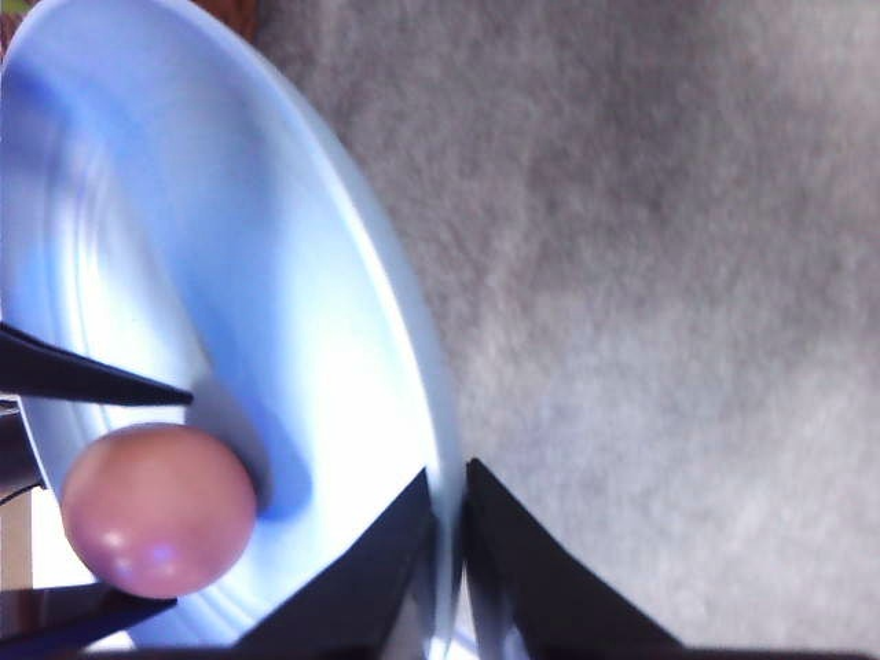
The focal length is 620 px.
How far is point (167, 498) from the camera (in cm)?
16.3
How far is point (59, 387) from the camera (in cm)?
16.5
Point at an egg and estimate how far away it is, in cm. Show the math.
Location: (157, 495)
Opposite edges: (158, 424), (158, 597)
Size in the image = 597 - 424 = 173 px
Actual size ≈ 4.6 cm
Depth = focal length × actual size / size in the image = 620 × 4.6 / 173 = 16.5 cm
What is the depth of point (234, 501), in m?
0.173
